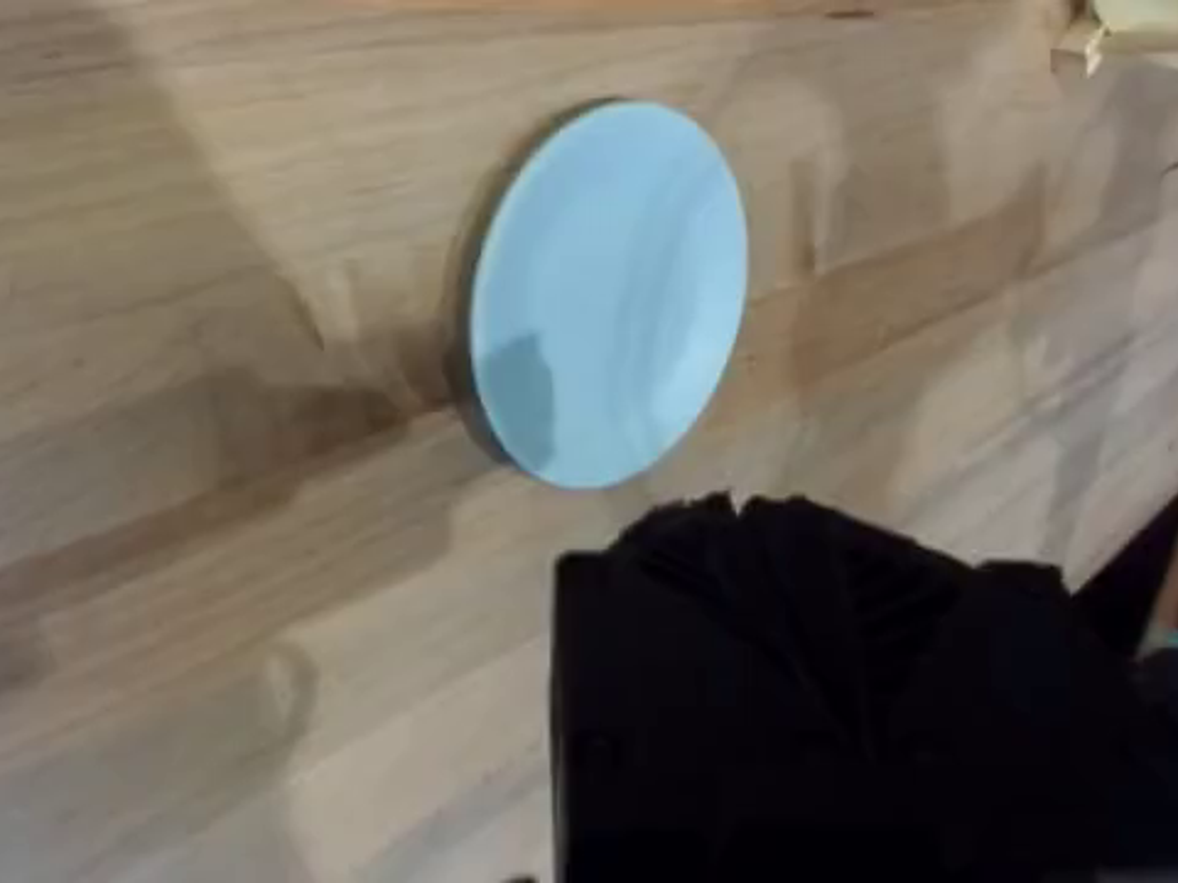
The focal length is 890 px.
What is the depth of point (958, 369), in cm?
45.6
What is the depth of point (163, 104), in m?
0.178
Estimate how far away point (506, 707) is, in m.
0.302
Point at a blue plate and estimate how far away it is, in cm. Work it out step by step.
Pixel: (609, 290)
Endpoints: (582, 490), (618, 99)
Apparent span = √((618 - 582)² + (490 - 99)²) = 393 px
Physical span ≈ 11.5 cm
Depth = focal length · physical span / apparent span = 890 · 11.5 / 393 = 26.0 cm
